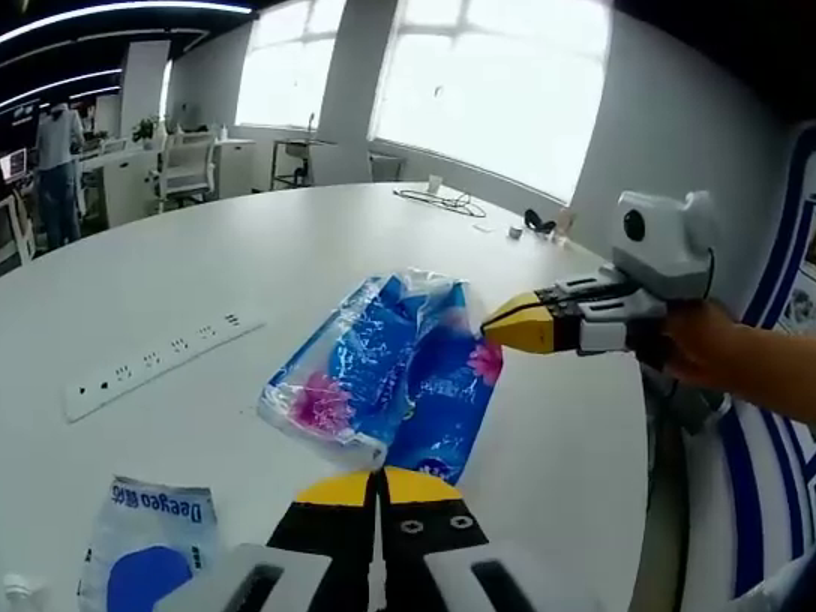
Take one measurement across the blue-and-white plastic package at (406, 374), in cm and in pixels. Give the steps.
Actual span ≈ 10.6 cm
Endpoints: (310, 338), (487, 405)
Span in pixels = √((487 − 310)² + (405 − 338)²) = 189 px
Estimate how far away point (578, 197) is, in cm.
161.2
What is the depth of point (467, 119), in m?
1.91
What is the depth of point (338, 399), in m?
0.14
